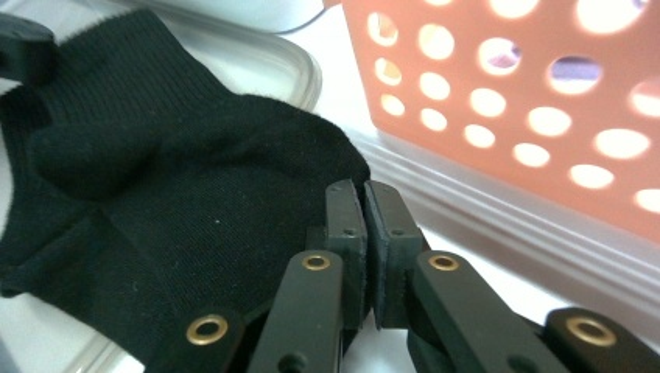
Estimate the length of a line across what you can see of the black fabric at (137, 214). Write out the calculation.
Actual span ≈ 10.7 cm
Edge pixels: (75, 316), (218, 83)
Apparent span = √((218 - 75)² + (316 - 83)²) = 273 px
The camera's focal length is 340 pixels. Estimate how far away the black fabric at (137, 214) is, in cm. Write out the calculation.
Depth = focal length · actual span / apparent span = 340 · 10.7 / 273 = 13.3 cm
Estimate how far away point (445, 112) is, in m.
0.10
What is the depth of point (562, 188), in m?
0.10
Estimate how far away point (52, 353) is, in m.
0.12
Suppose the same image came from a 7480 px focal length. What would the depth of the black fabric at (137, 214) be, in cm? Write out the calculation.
Depth = focal length · actual span / apparent span = 7480 · 10.7 / 273 = 293.2 cm
